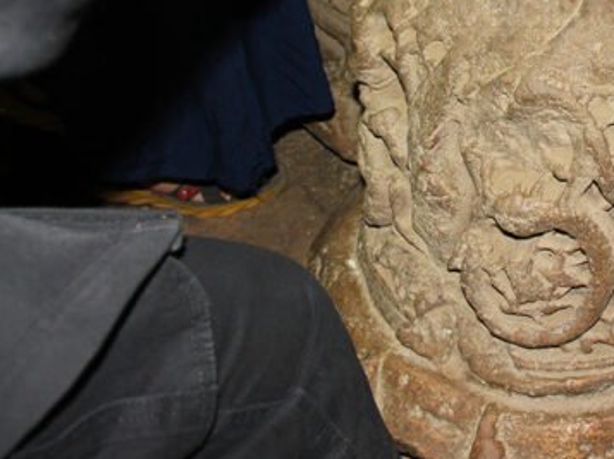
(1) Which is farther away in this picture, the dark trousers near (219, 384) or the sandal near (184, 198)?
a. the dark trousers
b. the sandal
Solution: b
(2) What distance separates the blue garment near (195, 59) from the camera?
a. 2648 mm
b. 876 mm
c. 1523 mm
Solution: c
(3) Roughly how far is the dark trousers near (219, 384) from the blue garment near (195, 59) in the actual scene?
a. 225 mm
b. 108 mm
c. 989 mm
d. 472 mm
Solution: d
